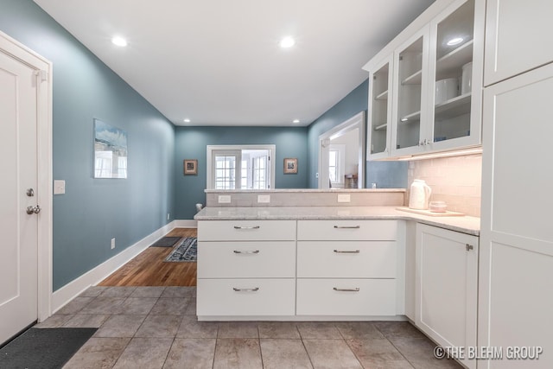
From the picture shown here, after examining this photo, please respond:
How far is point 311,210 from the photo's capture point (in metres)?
2.21

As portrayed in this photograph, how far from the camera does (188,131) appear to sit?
610cm

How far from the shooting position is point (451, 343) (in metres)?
1.51

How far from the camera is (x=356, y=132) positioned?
21.6 ft

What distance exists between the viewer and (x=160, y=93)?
152 inches

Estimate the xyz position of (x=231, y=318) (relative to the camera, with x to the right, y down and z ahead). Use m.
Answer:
(-0.35, 1.03, 1.98)

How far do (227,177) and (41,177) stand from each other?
14.2 feet

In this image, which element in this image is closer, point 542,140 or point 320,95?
point 542,140

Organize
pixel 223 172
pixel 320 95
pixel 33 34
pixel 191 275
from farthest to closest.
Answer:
pixel 223 172
pixel 320 95
pixel 191 275
pixel 33 34

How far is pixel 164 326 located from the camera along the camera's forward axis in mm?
1946

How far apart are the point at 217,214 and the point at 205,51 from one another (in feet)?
5.54

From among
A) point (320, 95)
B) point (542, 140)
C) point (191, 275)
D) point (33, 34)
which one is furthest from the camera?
point (320, 95)

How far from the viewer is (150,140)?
444cm

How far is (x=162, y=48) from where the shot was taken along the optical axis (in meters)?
2.53

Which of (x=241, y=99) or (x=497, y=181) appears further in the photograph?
(x=241, y=99)

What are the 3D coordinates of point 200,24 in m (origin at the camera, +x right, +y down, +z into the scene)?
(-0.62, -1.32, 2.12)

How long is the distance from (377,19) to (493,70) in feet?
3.65

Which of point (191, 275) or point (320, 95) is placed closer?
point (191, 275)

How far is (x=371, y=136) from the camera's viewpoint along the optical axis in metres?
2.47

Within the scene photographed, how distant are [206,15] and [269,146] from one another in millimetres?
4231

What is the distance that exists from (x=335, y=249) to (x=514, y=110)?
1.30m

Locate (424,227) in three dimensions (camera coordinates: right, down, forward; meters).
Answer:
(1.01, 0.29, 1.76)

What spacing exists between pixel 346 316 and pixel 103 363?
5.39 ft
